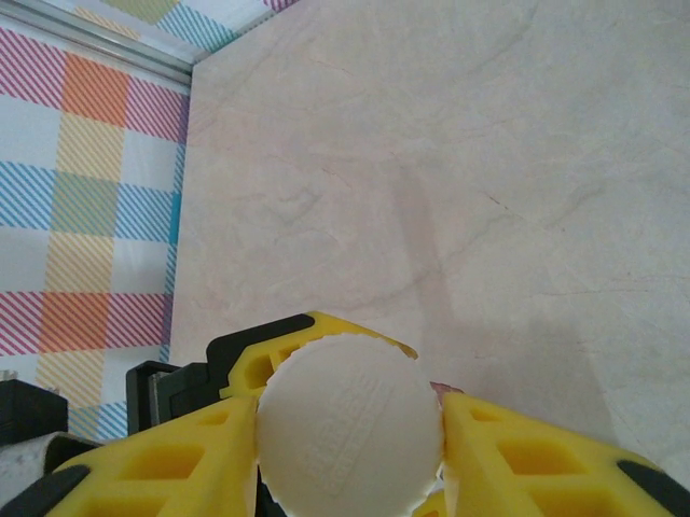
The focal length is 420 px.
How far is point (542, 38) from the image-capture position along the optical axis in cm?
29.4

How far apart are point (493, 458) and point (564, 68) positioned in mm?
299

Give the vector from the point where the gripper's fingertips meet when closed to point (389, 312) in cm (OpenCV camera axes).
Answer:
(4.2, 1.1, 27.6)

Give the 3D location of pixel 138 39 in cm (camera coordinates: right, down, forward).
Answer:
(-30.9, -33.9, 64.3)

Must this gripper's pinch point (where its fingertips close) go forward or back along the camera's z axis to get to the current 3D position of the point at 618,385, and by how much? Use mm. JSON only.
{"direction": "forward", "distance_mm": 155}

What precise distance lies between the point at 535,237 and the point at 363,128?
0.197 metres

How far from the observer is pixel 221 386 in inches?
5.52

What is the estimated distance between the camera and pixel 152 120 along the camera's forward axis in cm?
70.1

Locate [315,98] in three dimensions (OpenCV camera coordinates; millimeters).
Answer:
(-27, -176, 460)

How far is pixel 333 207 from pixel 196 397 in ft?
1.005

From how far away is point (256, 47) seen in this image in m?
0.551

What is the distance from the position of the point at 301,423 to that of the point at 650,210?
25.2 centimetres

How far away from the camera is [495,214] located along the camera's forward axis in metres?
0.309

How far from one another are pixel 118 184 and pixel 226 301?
28.7cm

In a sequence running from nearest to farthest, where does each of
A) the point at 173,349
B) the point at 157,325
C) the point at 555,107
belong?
the point at 555,107, the point at 173,349, the point at 157,325

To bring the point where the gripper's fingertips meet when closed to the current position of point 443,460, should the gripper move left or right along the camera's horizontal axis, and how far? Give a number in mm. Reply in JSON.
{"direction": "right", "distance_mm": 19}

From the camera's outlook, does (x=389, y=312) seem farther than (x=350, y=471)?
Yes

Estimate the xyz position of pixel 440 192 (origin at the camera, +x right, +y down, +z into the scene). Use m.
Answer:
(0.081, -0.055, 0.343)

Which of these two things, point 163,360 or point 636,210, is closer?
point 636,210

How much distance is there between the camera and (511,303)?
29.6cm

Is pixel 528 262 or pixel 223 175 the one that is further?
pixel 223 175

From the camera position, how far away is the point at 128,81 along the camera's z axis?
0.672 m

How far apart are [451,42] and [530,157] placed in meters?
0.127

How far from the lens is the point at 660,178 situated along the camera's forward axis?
0.792 feet

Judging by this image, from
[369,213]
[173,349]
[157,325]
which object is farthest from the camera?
[157,325]

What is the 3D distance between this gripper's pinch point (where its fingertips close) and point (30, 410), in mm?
75

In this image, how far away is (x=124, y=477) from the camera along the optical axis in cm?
6.3
